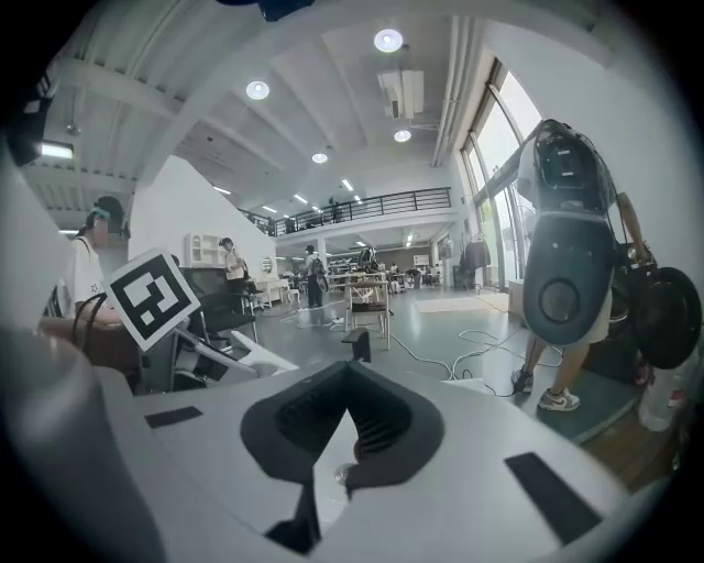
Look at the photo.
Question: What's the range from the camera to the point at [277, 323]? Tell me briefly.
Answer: Maybe 2.71 m.

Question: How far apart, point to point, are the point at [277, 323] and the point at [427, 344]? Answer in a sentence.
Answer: My estimate is 2.36 m.

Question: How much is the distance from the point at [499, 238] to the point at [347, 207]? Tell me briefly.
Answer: Looks like 4.83 m.

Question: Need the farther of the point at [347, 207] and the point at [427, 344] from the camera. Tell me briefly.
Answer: the point at [347, 207]

